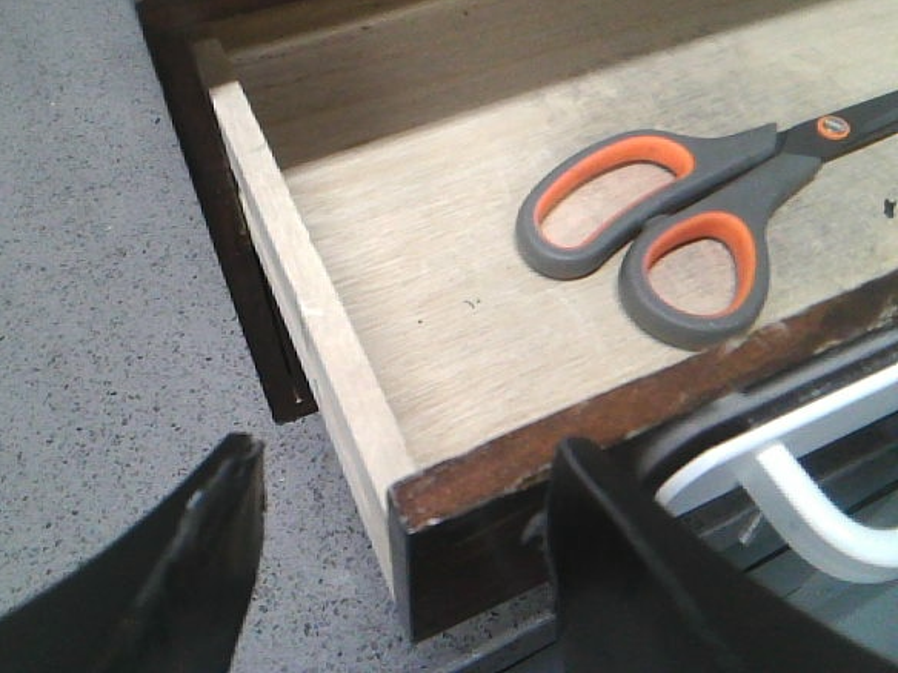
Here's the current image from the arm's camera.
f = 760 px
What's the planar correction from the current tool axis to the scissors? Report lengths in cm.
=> Translate 11.1 centimeters to the right and 1.1 centimeters up.
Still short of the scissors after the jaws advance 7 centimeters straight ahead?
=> Yes
